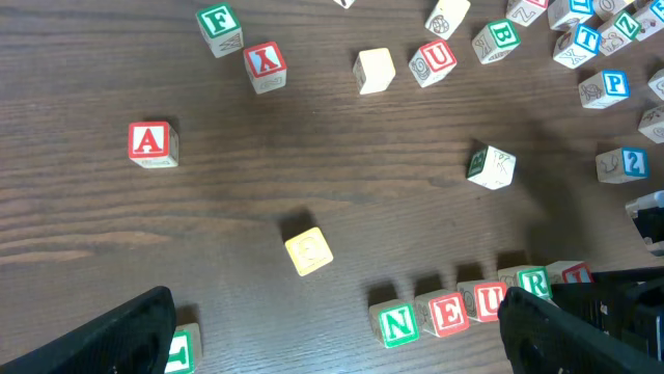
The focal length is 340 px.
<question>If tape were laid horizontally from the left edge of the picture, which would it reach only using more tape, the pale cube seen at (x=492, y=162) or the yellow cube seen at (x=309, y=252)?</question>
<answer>the pale cube</answer>
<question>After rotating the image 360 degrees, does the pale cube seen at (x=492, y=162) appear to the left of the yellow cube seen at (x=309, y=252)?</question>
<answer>no</answer>
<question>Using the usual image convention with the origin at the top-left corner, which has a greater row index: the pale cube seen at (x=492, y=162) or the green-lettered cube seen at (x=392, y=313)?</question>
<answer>the green-lettered cube</answer>
